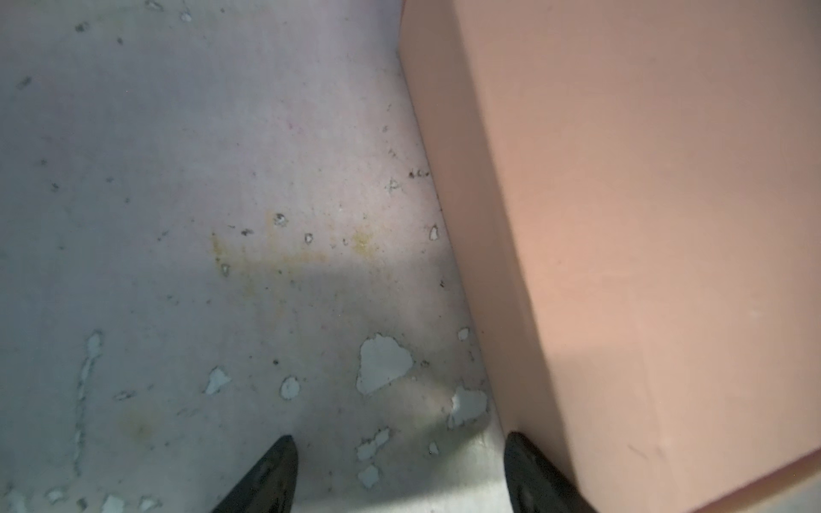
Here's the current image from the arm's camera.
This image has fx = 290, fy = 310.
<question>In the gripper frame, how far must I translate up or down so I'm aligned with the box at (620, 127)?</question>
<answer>Up: 3.4 in</answer>
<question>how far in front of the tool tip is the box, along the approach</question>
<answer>0.8 in</answer>
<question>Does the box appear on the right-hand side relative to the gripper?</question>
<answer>Yes</answer>
